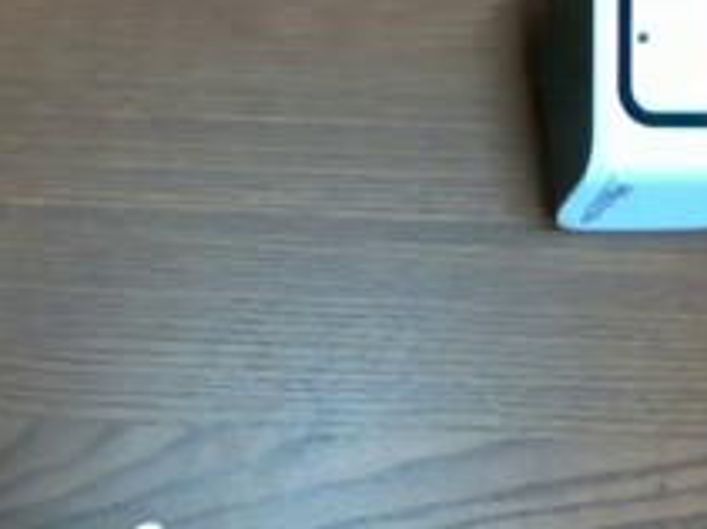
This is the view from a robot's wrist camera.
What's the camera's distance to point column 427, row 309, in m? About 0.469 meters.
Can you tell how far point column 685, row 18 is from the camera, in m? I'd say 0.446 meters.
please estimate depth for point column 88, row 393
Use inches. About 16.6 inches from the camera.
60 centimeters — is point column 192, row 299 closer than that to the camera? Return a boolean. True
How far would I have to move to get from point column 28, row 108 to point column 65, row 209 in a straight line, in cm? Around 4.8 centimeters, point to point.
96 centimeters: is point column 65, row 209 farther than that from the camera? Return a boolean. False
